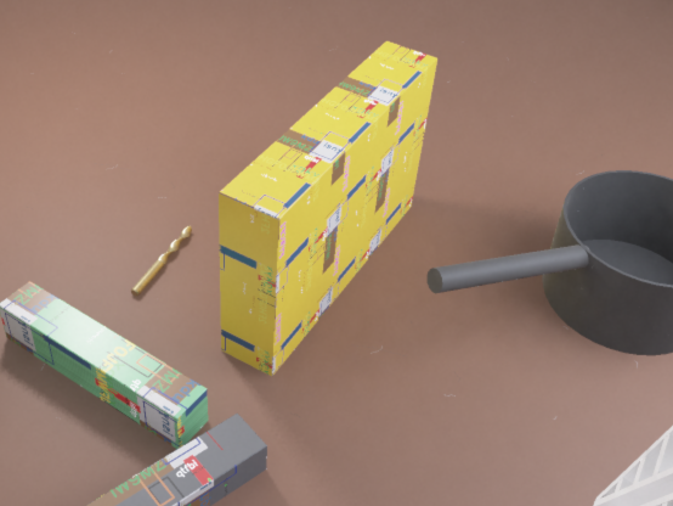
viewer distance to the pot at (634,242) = 96.0 centimeters.
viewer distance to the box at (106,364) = 72.9 centimeters.
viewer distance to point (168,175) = 99.3 centimeters.
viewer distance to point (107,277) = 86.6 centimeters.
